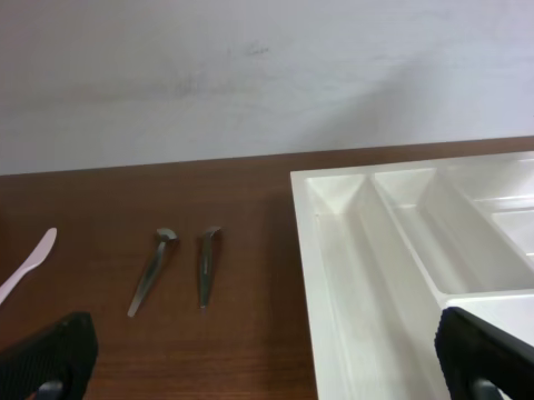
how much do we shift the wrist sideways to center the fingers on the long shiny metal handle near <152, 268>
Left by 12.5cm
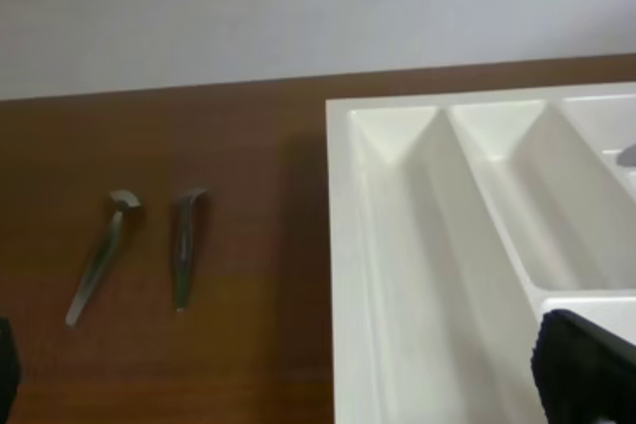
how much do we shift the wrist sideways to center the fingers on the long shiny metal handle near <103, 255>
Left by 12.2cm
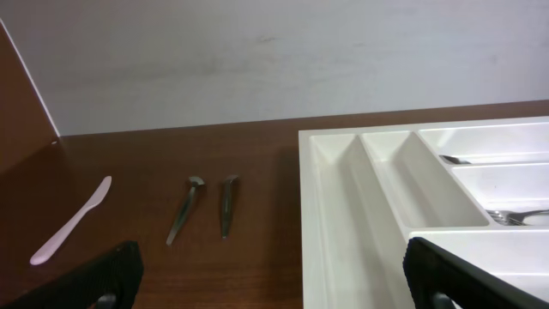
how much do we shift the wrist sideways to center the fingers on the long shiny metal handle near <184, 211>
Left by 12.3cm
